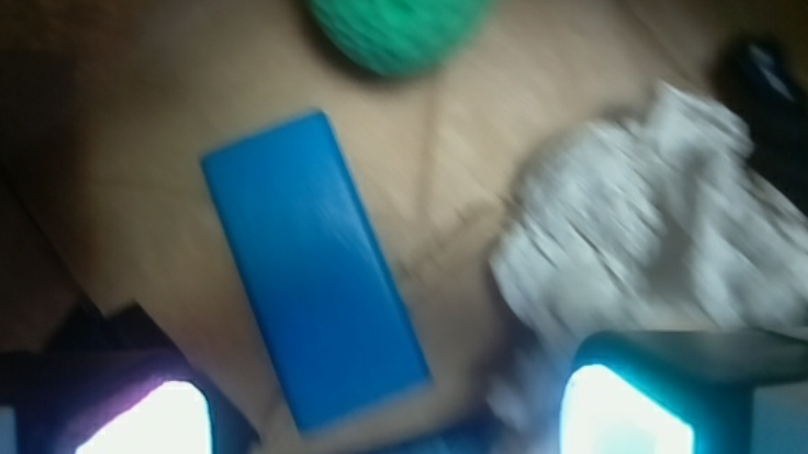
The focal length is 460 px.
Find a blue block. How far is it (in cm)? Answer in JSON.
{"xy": [343, 346], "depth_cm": 9.2}
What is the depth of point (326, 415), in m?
0.092
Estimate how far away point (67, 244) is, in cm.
10.8
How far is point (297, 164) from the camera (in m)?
0.092
